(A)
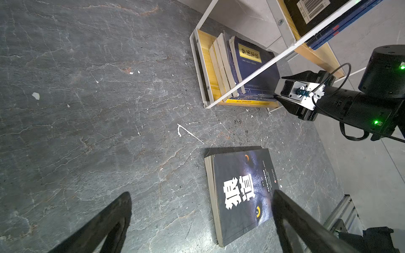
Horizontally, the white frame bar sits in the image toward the right.
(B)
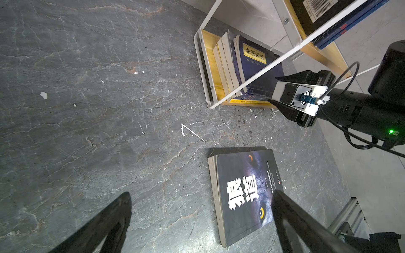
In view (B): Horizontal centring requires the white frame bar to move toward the left.
